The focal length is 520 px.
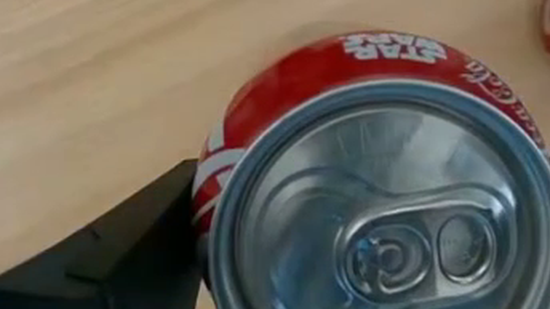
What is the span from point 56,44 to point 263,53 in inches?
3.59

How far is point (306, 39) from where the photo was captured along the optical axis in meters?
0.218

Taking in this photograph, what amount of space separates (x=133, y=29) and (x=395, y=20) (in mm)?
114

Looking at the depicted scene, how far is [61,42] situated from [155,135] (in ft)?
0.191

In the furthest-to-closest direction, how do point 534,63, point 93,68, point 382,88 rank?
point 93,68, point 534,63, point 382,88

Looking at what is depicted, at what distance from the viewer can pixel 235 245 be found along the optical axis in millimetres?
83

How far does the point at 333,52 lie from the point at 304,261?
3.5 centimetres

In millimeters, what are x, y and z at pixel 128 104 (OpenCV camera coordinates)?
(-64, -22, 231)

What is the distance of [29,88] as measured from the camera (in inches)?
9.23

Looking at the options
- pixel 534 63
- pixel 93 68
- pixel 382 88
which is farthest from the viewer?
pixel 93 68

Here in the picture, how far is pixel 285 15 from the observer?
0.716 feet

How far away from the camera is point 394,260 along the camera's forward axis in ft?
0.271

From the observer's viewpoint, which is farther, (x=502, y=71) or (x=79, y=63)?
(x=79, y=63)

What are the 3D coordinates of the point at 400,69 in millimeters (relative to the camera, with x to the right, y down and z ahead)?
(20, -14, 80)

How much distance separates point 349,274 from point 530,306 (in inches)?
1.18

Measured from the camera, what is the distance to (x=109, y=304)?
6.4 cm

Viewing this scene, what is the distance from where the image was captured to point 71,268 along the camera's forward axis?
0.065 metres

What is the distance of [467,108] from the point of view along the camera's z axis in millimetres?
78

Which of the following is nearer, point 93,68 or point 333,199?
point 333,199

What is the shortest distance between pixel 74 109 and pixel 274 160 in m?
0.178

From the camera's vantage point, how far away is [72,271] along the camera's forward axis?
0.065 meters

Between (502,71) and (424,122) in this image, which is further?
(502,71)

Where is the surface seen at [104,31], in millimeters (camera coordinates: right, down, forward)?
(-74, -54, 228)
